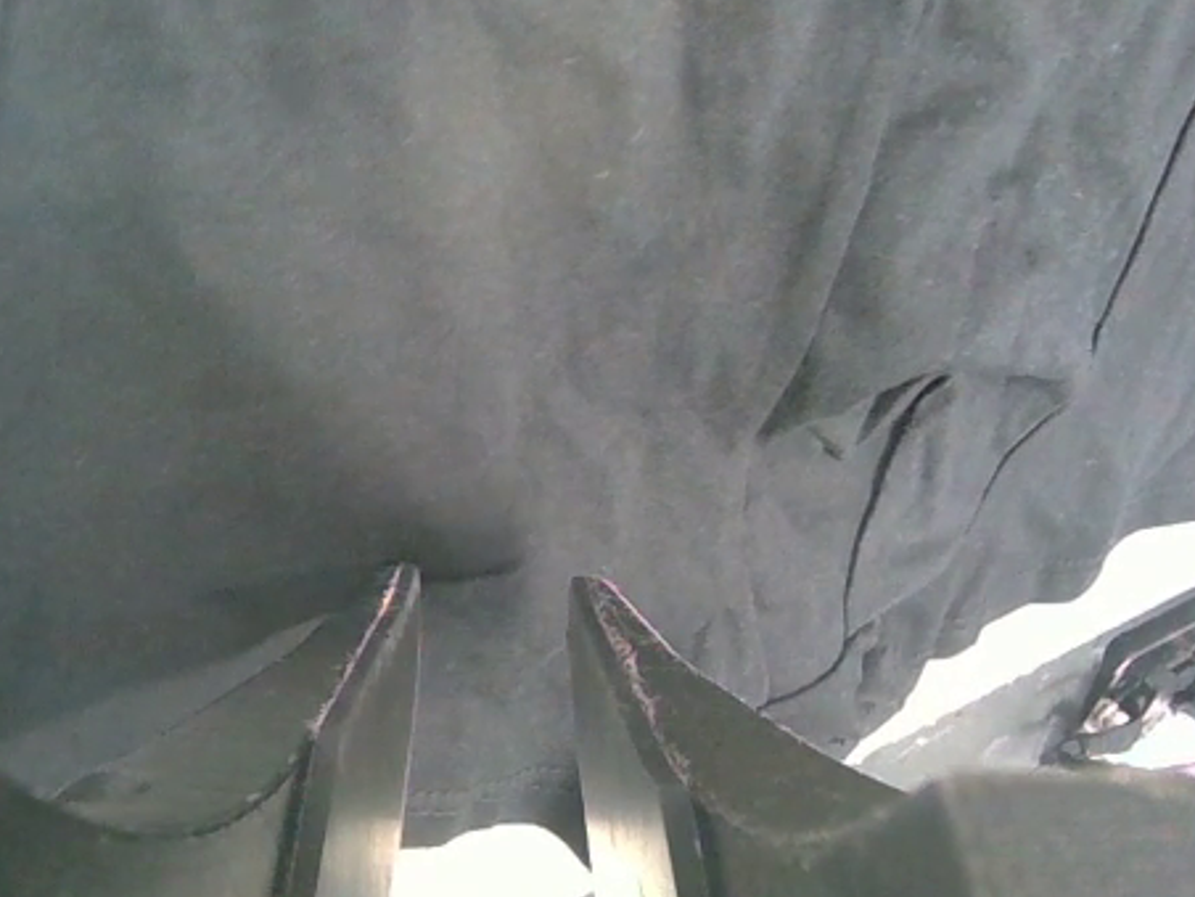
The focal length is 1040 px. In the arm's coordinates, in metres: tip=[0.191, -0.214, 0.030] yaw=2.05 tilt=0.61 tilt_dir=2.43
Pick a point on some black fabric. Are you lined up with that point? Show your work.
Black fabric: pixel (794, 234)
Going straight down, the gripper lands at: (453, 553)
Error right in the picture: about 0.060 m
Error up in the picture: about 0.036 m
Picture right, in the arm's axes = (cos(yaw), sin(yaw)) = (cos(2.05), sin(2.05)) = (-0.461, 0.887)
Picture up, in the arm's axes = (-sin(yaw), cos(yaw)) = (-0.887, -0.461)
Move = error right * picture right + error up * picture up = 0.060 * (-0.461, 0.887) + 0.036 * (-0.887, -0.461) = (-0.060, 0.037) m
Target = tip + move = (0.191, -0.214) + (-0.060, 0.037) = (0.131, -0.177) m
Distance to move = sqrt((-0.060)^2 + 0.037^2) = 0.070 m
Lined up (within 0.02 m)? 0.070 >= 0.02, so no
